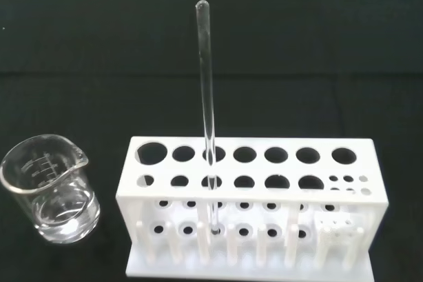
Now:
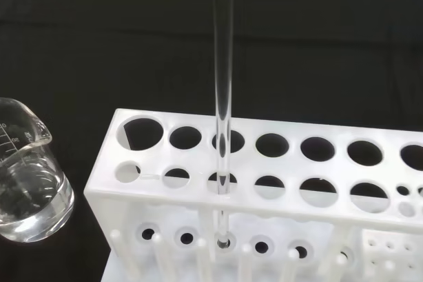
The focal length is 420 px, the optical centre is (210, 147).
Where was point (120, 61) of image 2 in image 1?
[122, 100]
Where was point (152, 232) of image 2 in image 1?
[161, 227]
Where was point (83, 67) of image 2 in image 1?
[93, 107]
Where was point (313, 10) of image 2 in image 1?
[273, 50]
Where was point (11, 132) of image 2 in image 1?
[53, 160]
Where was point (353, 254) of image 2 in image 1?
[310, 232]
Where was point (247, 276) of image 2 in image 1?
[234, 249]
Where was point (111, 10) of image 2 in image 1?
[110, 59]
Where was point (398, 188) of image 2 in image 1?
[330, 177]
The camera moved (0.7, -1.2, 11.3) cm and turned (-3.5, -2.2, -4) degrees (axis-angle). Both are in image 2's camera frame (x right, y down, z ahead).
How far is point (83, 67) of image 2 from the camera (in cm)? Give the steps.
Match in image 1: (93, 107)
Lens distortion: small
Without the rotation = (93, 107) rotated by (3.5, 2.2, 4) degrees = (113, 74)
Disparity in x = 113 − 83 = 30 px
Pixels from centre = 113 − 210 = -97 px
Depth = (focal length × move right − pixels from centre × move ahead) / disparity = (420 × 0.7 − (-97) × 11.3) / 30 = (294 − (-1096.1)) / 30 = 1390.1 / 30 = 46.3 cm
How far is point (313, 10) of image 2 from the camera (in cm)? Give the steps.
Match in image 1: (273, 50)
Lens distortion: small
Without the rotation = (273, 50) rotated by (3.5, 2.2, 4) degrees = (298, 27)
Disparity in y = 27 − 10 = 17 px
Pixels from centre = 27 − 147 = -120 px
Depth = (focal length × move down − pixels from centre × move ahead) / disparity = (420 × (-1.2) − (-120) × 11.3) / 17 = (-504 − (-1356)) / 17 = 852 / 17 = 50.1 cm
